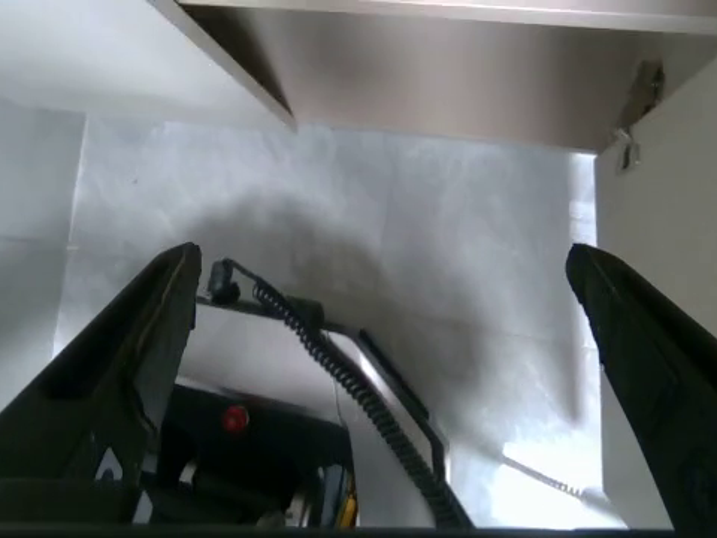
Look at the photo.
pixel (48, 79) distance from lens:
562 mm
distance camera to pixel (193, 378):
551 mm
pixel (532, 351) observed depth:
693 mm
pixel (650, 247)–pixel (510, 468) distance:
420 mm
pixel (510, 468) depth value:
699 mm
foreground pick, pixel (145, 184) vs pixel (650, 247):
pixel (650, 247)
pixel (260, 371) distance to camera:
529 mm
